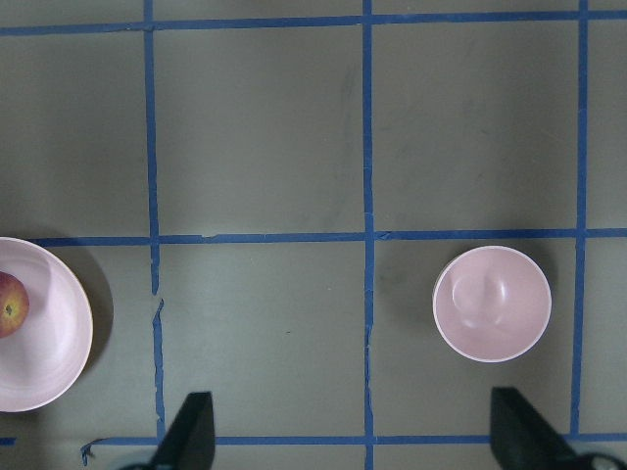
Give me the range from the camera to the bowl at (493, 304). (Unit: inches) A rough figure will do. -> 20 in
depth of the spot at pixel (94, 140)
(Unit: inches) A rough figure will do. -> 20 in
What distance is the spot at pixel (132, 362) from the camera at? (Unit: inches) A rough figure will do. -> 21 in
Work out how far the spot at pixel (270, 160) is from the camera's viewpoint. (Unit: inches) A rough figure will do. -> 20 in
